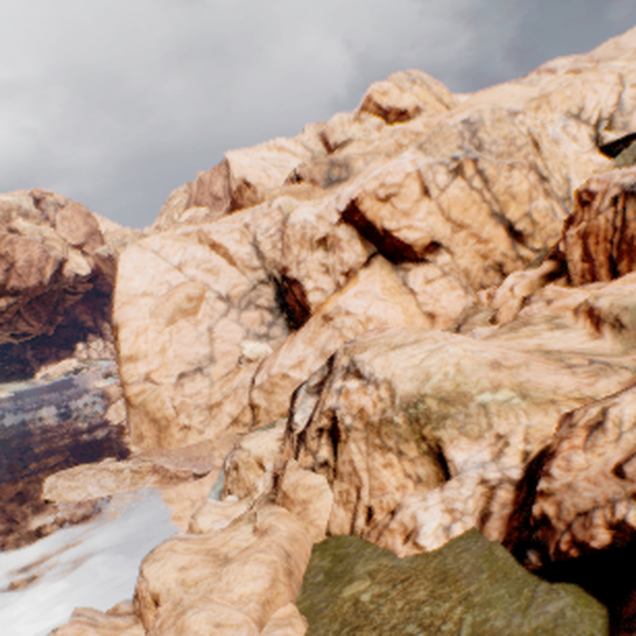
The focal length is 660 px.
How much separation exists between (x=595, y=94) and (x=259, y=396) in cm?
4953

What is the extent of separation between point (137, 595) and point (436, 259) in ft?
147

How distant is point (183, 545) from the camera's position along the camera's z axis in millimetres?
26135

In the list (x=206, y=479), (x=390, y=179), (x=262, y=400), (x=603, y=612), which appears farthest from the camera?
(x=390, y=179)

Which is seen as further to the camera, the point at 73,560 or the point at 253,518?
the point at 73,560

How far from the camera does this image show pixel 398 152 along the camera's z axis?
73.8m

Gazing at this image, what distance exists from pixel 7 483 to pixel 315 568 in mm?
44249

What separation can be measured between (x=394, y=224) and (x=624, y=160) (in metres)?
26.6

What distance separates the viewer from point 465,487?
72.9ft

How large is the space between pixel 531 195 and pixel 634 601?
55.2 meters

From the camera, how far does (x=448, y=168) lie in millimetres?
64116

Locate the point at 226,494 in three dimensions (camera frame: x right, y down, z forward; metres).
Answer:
(-5.31, 10.24, 36.92)

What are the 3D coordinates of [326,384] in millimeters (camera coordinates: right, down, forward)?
(310, 3097, 29673)

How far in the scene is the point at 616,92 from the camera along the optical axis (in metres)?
79.1

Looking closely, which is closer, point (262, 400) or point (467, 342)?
point (467, 342)

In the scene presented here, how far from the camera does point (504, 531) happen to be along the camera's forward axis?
64.8ft

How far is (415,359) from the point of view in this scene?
27120 millimetres

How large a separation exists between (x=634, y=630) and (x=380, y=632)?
7133 millimetres

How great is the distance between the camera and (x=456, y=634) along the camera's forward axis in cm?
1641

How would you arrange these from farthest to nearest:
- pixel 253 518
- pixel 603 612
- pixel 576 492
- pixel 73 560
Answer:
pixel 73 560
pixel 253 518
pixel 576 492
pixel 603 612

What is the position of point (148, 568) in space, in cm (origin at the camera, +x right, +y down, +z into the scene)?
(-686, 1007, 2494)

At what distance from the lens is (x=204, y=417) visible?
60.9 m

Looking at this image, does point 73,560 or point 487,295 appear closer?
point 73,560
